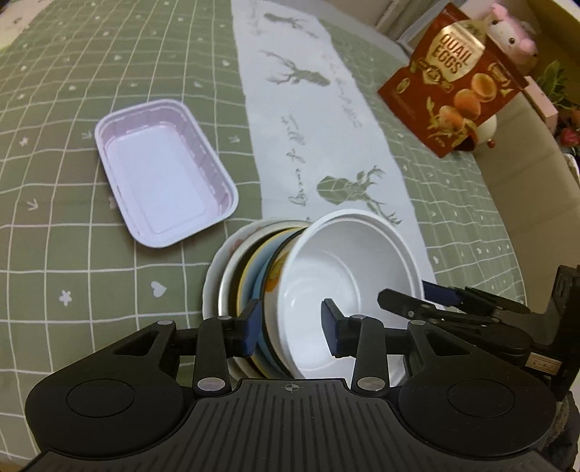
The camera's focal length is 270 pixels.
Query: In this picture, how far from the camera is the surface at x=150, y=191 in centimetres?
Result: 26.0 centimetres
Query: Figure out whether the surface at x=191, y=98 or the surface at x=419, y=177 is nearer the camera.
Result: the surface at x=191, y=98
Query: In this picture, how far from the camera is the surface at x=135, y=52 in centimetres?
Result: 32.0 centimetres
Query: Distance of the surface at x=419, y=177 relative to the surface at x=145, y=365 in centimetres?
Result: 58.1 centimetres
